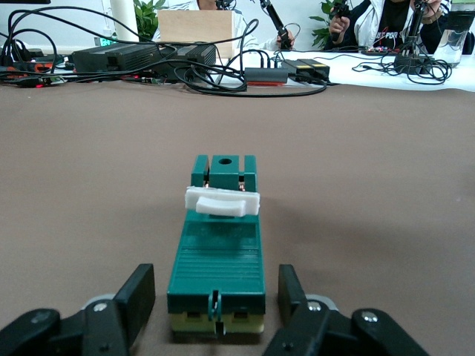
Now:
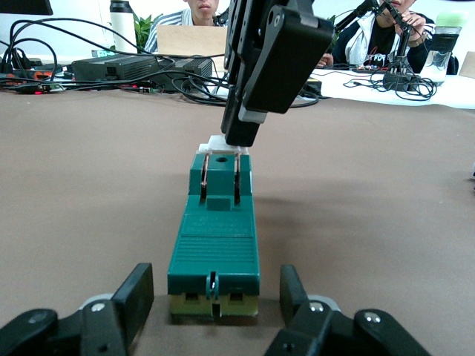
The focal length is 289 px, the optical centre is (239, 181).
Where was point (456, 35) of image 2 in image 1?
[473, 12]
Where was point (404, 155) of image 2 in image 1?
[417, 146]
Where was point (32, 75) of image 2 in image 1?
[32, 67]
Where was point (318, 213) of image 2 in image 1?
[327, 214]
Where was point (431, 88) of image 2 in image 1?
[446, 70]
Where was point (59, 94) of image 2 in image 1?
[59, 87]
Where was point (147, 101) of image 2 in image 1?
[149, 92]
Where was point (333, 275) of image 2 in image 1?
[344, 285]
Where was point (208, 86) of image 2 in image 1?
[212, 74]
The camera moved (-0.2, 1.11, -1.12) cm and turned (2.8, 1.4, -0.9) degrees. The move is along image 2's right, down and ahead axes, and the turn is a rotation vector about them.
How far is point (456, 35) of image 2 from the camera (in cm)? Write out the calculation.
Match in image 1: (473, 12)
Lens distortion: small
Corrected for the turn = (473, 12) rotated by (-2.8, -1.4, 0.9) degrees = (458, 37)
Disparity in x = 458 − 456 = 2 px, too small to triangulate
Depth ≈ 79.2 cm
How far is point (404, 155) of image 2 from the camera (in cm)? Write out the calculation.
Match in image 1: (417, 146)
Lens distortion: small
Corrected for the turn = (417, 146) rotated by (-2.8, -1.4, 0.9) degrees = (407, 163)
Disparity in y = 163 − 155 = 8 px, too small to triangulate
Depth ≈ 34.8 cm
